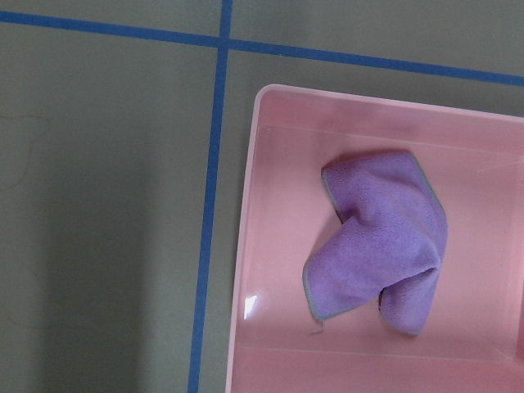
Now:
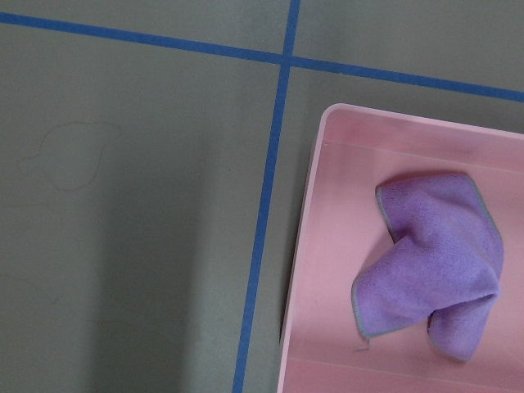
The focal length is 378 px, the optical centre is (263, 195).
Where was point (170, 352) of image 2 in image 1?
[121, 352]
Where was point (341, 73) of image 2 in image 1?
[280, 55]
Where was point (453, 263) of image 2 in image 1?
[396, 240]
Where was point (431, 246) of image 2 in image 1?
[374, 225]
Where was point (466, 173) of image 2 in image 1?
[408, 151]
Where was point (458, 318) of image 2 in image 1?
[404, 294]
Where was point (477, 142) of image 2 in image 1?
[414, 119]
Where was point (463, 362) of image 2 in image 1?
[414, 336]
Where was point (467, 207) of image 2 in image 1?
[409, 184]
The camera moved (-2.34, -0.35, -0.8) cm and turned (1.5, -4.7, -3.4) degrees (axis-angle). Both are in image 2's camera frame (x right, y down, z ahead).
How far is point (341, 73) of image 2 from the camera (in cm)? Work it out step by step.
Match in image 1: (280, 55)
Lens distortion: small
Without the rotation = (280, 55) rotated by (-1.5, 4.7, 3.4) degrees = (319, 67)
Parallax in x = 319 - 341 = -22 px
Pixels from centre = 319 - 263 = 56 px
Depth = (focal length × move right - pixels from centre × move ahead) / parallax = (378 × (-2.34) - 56 × (-0.8)) / (-22) = (-884.52 - (-44.8)) / (-22) = -839.72 / (-22) = 38.2 cm
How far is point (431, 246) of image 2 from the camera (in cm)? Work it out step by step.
Match in image 1: (374, 225)
Lens distortion: small
Without the rotation = (374, 225) rotated by (-1.5, 4.7, 3.4) degrees = (407, 244)
Parallax in x = 407 - 431 = -24 px
Pixels from centre = 407 - 263 = 144 px
Depth = (focal length × move right - pixels from centre × move ahead) / parallax = (378 × (-2.34) - 144 × (-0.8)) / (-24) = (-884.52 - (-115.2)) / (-24) = -769.32 / (-24) = 32.1 cm
